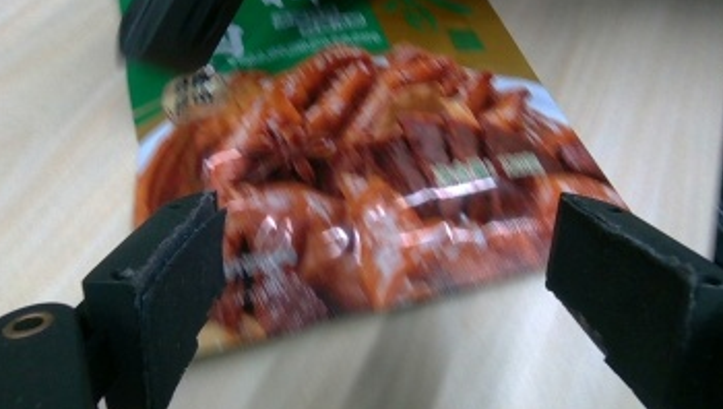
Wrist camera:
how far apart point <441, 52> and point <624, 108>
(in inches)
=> Measured in 3D, the distance from point <441, 52> to point <624, 108> is 3.1 inches.
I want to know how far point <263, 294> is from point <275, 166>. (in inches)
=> The Euclidean distance from point <263, 294> to point <275, 166> measures 1.7 inches.
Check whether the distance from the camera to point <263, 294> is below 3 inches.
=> No
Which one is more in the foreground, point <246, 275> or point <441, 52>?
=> Looking at point <246, 275> and point <441, 52>, what sits nearer the lens is point <246, 275>.
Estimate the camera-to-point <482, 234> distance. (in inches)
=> Along the camera's viewing axis, point <482, 234> is 5.8 inches out.
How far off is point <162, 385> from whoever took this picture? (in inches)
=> The distance between the lens and point <162, 385> is 2.7 inches.
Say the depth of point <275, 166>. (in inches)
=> The camera sees point <275, 166> at a depth of 5.9 inches.
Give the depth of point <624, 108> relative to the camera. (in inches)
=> In this image, the depth of point <624, 108> is roughly 7.4 inches.
